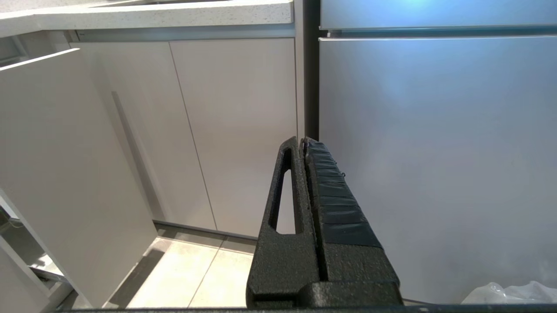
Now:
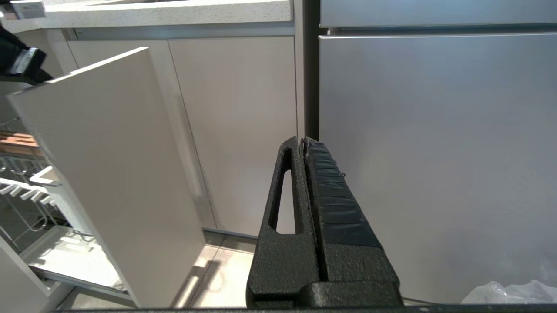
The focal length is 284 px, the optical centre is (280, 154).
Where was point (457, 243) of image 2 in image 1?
[456, 244]
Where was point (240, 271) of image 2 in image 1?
[240, 272]
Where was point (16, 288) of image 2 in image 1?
[17, 289]
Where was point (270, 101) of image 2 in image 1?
[270, 103]
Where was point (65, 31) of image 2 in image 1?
[67, 33]
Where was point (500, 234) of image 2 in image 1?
[499, 235]
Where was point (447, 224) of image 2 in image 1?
[446, 225]
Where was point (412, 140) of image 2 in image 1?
[411, 141]
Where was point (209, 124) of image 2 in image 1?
[210, 125]
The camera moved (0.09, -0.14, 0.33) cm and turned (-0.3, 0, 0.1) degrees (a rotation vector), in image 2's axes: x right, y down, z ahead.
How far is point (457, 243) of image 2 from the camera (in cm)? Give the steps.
Match in image 1: (456, 244)
Lens distortion: small
Without the rotation = (456, 244) rotated by (0.3, 0, -0.1) degrees = (456, 242)
Disparity in x = 456 - 457 = -1 px, too small to triangulate
Estimated depth ~ 64.3 cm
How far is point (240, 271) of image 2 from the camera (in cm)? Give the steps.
Match in image 1: (240, 272)
Lens distortion: small
Without the rotation = (240, 272) rotated by (0.3, 0, -0.1) degrees = (240, 270)
Disparity in y = 270 - 271 = -1 px, too small to triangulate
Estimated depth ~ 91.9 cm
